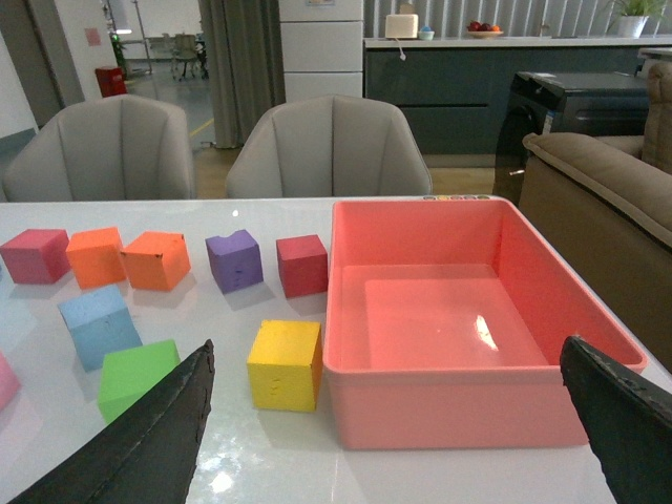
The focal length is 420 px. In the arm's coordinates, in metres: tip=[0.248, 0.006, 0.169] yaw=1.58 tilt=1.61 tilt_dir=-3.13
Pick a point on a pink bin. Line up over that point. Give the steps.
Pink bin: pixel (453, 413)
Going straight down, the gripper lands: below the picture
Offset right in the picture ≈ 0.078 m
Offset up in the picture ≈ 0.160 m
Picture right, in the arm's axes = (cos(yaw), sin(yaw)) = (cos(1.58), sin(1.58)) = (-0.009, 1.000)
Picture up, in the arm's axes = (-sin(yaw), cos(yaw)) = (-1.000, -0.009)
Move = offset right * picture right + offset up * picture up = 0.078 * (-0.009, 1.000) + 0.160 * (-1.000, -0.009) = (-0.161, 0.077) m
Goal = tip + move = (0.248, 0.006) + (-0.161, 0.077) = (0.087, 0.083) m
Distance to move = sqrt((-0.161)^2 + 0.077^2) = 0.178 m
Lined up already (within 0.02 m)? 0.178 >= 0.02, so no
